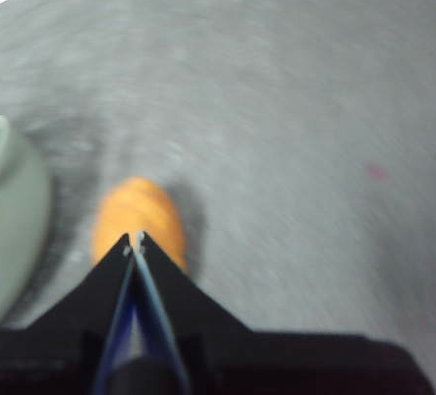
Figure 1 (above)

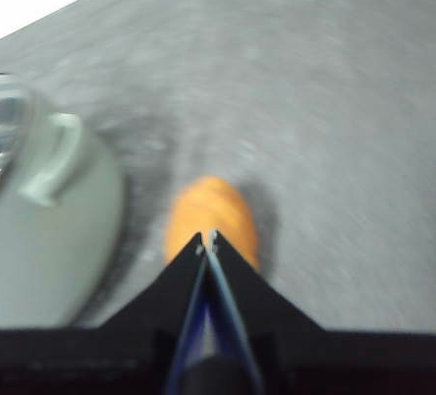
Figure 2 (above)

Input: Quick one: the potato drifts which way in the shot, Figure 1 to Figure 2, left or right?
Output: right
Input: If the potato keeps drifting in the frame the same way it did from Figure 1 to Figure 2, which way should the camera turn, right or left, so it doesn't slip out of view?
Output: right
